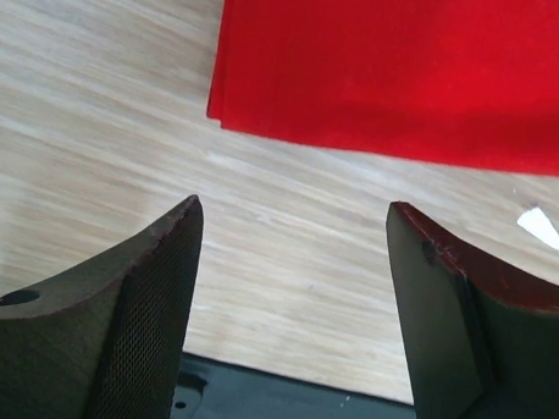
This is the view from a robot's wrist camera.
Prompt: If I pad the canvas so the red cloth at (x=482, y=14) ends up centred, which side needs no padding, left or right?
Response: left

Prompt: Splitting the photo down the middle, which half would be wrong to throw away if the part of the red cloth at (x=482, y=14) is needed, left or right?
Response: right

